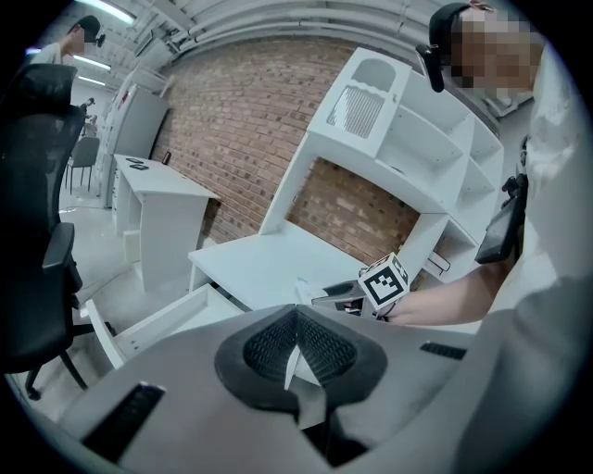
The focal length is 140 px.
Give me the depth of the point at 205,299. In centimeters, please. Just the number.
38.6
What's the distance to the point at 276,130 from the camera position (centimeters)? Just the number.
84.5
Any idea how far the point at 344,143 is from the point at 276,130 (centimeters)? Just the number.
61.4
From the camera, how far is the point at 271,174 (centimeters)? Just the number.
90.3
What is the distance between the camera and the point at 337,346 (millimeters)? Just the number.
60
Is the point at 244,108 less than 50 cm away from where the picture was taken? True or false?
False
